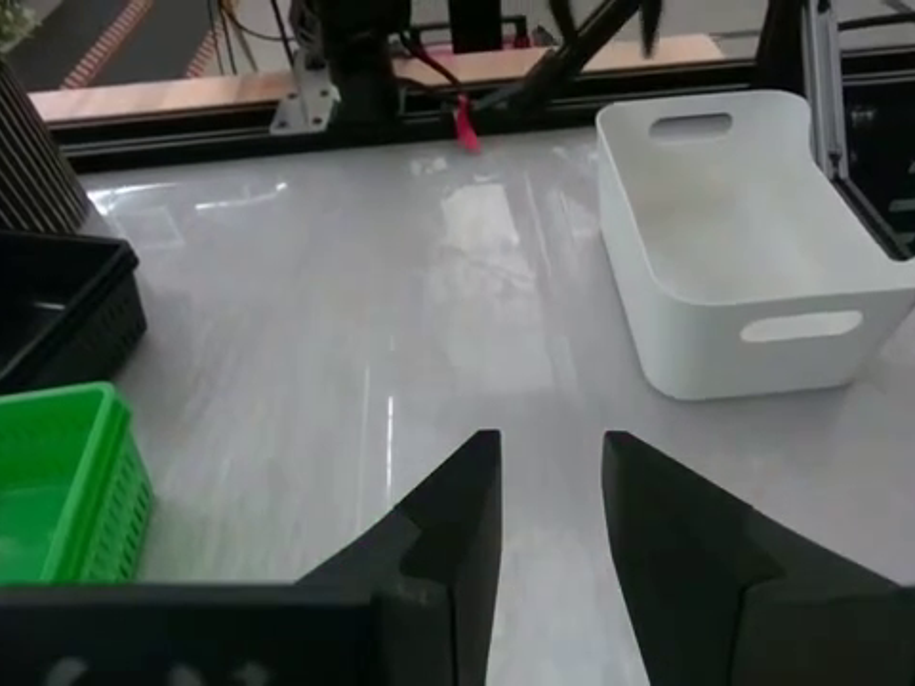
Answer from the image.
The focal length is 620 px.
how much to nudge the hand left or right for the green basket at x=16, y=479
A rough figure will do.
255 mm left
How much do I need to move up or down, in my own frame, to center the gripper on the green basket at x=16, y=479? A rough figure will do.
113 mm down
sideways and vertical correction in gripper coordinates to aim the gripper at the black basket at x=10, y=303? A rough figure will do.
335 mm left; 55 mm down
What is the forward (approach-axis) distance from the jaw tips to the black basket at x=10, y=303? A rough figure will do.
about 295 mm
